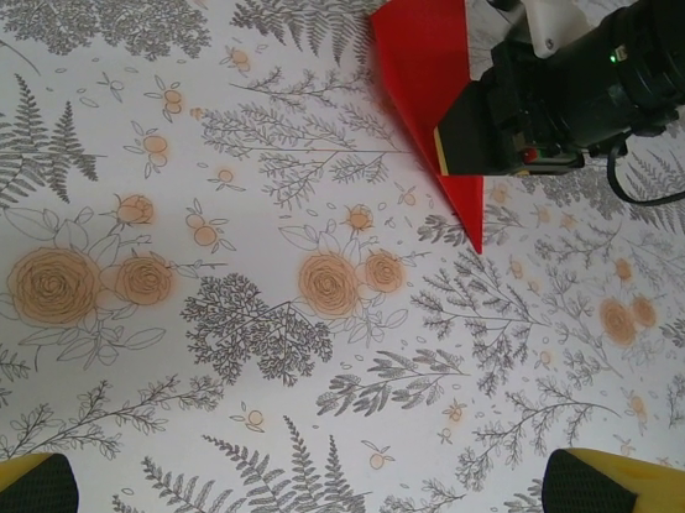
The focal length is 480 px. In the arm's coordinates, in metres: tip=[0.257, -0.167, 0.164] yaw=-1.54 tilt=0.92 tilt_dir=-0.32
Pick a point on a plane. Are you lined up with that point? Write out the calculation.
Plane: pixel (424, 74)
Where the gripper would land, going straight down: (174, 487)
Gap right in the picture ≈ 0.155 m
Gap up in the picture ≈ 0.286 m
Picture right, in the arm's axes = (cos(yaw), sin(yaw)) = (cos(-1.54), sin(-1.54)) = (0.031, -1.000)
Picture up, in the arm's axes = (-sin(yaw), cos(yaw)) = (1.000, 0.031)
Move = gap right * picture right + gap up * picture up = 0.155 * (0.031, -1.000) + 0.286 * (1.000, 0.031) = (0.291, -0.146) m
New position = tip + move = (0.257, -0.167) + (0.291, -0.146) = (0.548, -0.313) m
Length of the move = sqrt(0.291^2 + (-0.146)^2) = 0.326 m
Lined up (within 0.02 m)? 0.326 >= 0.02, so no
